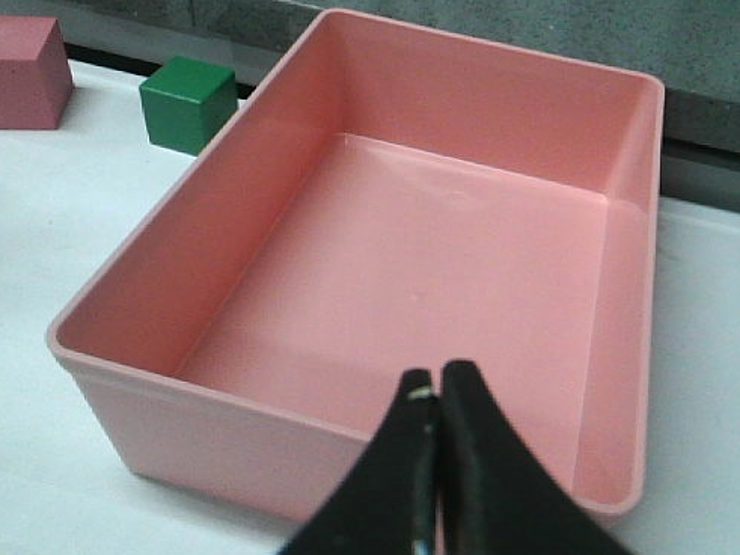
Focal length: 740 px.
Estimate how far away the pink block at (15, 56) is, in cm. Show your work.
Actual size ~ 8.1 cm
Edge pixels: (15, 17), (15, 128)
Size in the image = 128 - 17 = 111 px
Distance = focal length * actual size / size in the image = 740 * 8.1 / 111 = 54.0 cm
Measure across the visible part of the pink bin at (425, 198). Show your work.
Actual size ~ 25.1 cm
Edge pixels: (115, 254), (652, 283)
Size in the image = sqrt((652 - 115)**2 + (283 - 254)**2) = 538 px
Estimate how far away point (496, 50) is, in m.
0.510
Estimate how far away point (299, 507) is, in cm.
33.7
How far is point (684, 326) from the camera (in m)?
0.476
